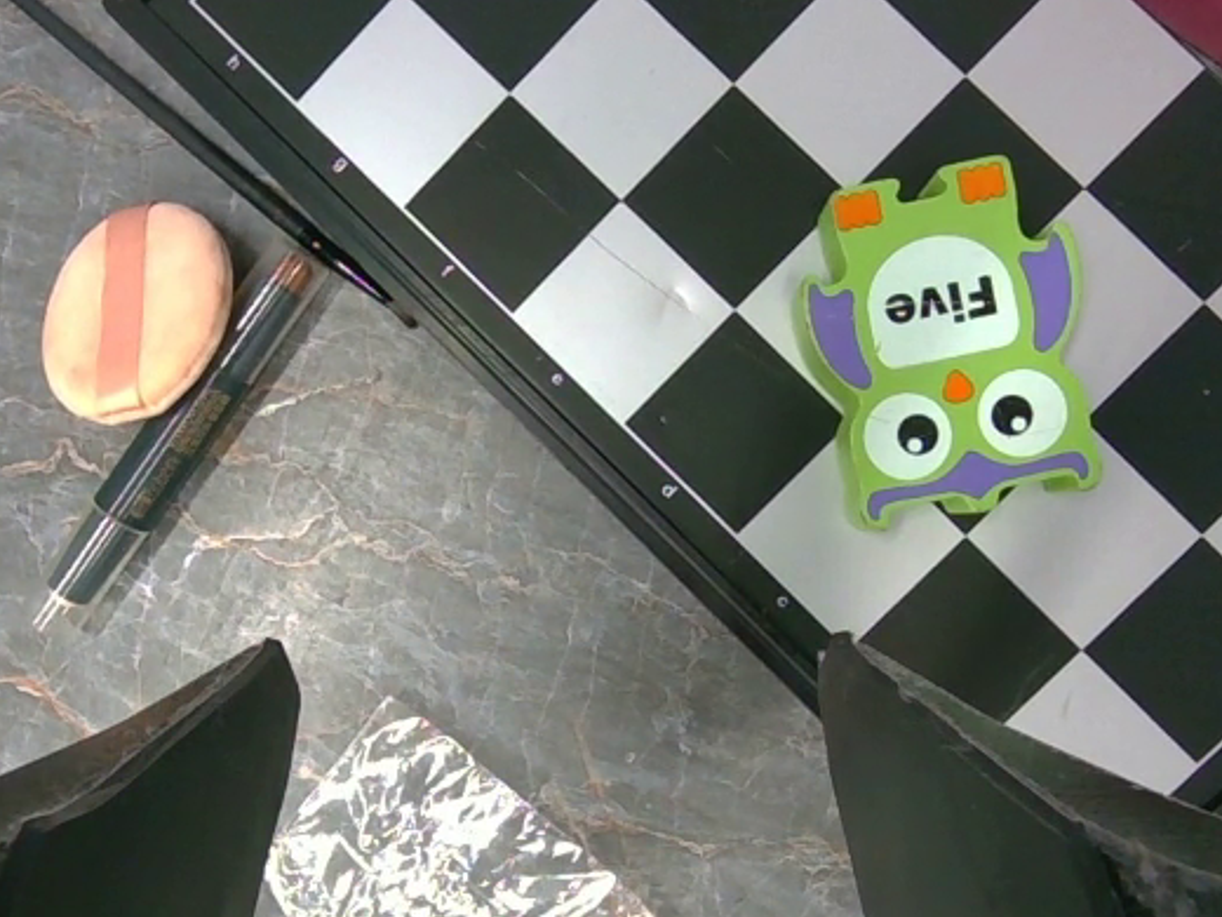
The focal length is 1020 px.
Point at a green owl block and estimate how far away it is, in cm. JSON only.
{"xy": [941, 318], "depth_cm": 20.4}
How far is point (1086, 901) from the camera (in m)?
0.074
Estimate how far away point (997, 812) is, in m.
0.089
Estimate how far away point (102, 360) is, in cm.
25.5
